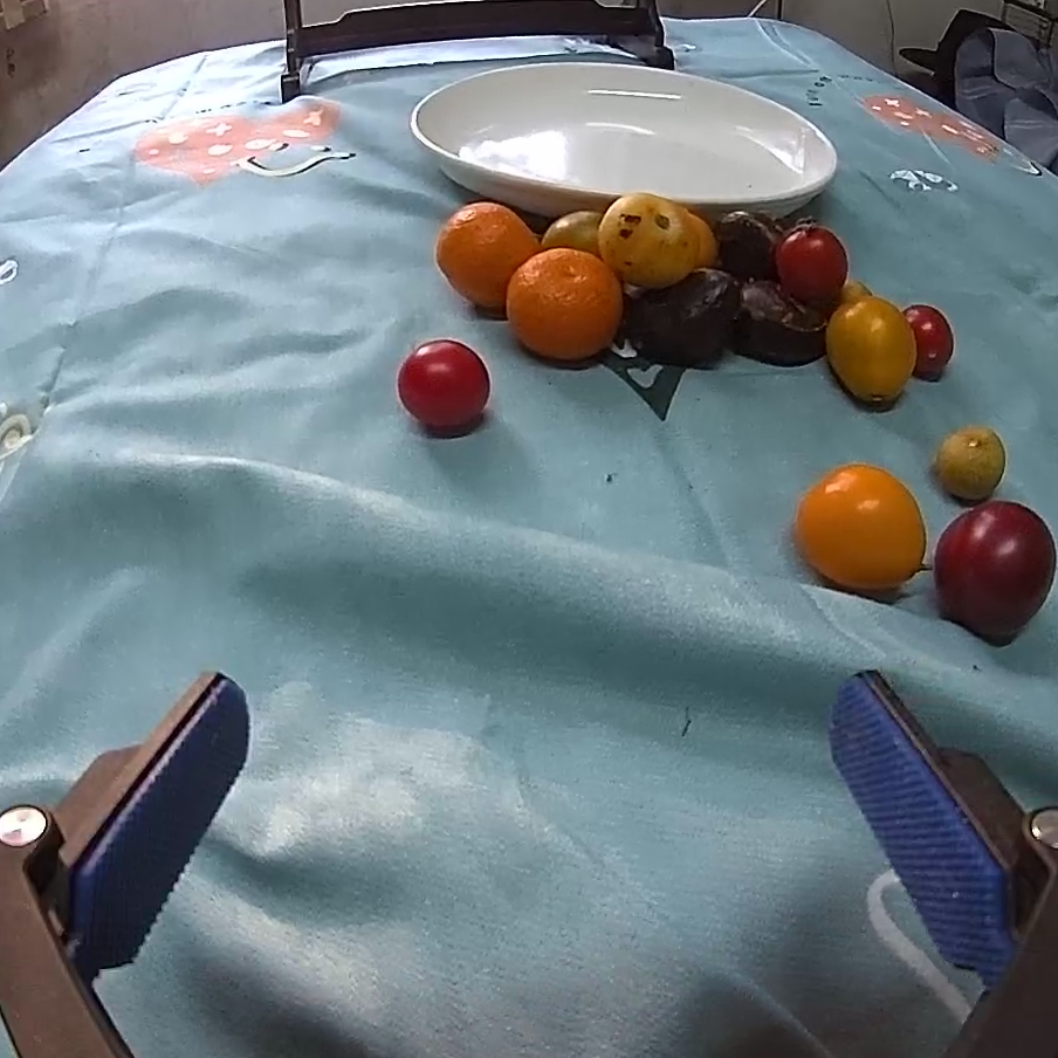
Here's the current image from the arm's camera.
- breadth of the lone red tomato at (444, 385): 1.3 inches
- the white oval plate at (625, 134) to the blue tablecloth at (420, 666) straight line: 15.6 inches
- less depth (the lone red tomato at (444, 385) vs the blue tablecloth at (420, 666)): the blue tablecloth
